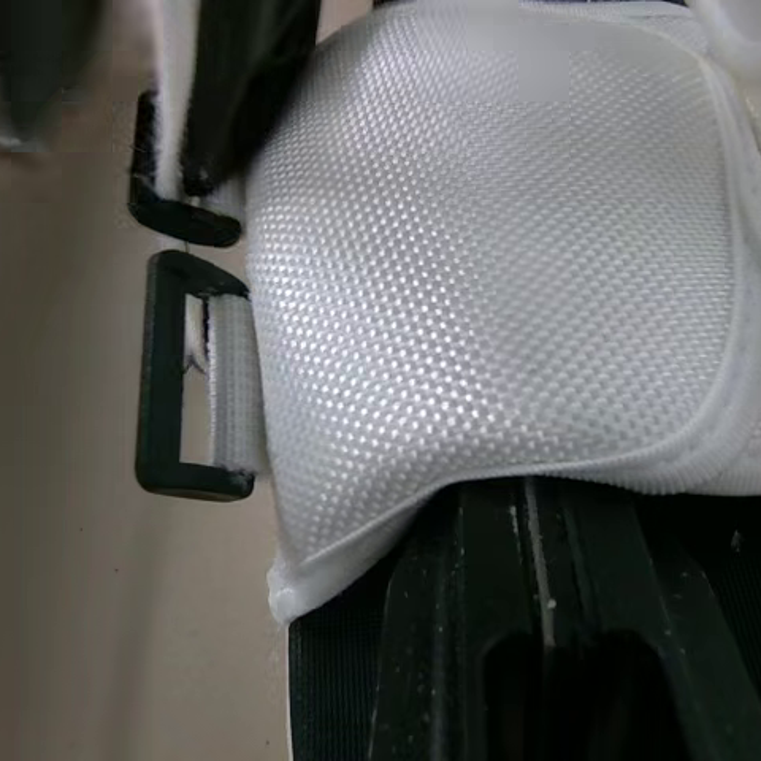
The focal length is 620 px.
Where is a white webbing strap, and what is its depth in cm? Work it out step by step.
Position in the image: (233, 387)
Endpoints: (230, 295), (239, 469)
Size in pixels = √((239 - 230)² + (469 - 295)²) = 174 px
True size ≈ 2.4 cm
Depth = focal length · true size / size in pixels = 620 · 2.4 / 174 = 8.6 cm
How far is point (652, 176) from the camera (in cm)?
7.7
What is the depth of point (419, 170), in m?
0.076
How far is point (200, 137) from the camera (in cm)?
8.4
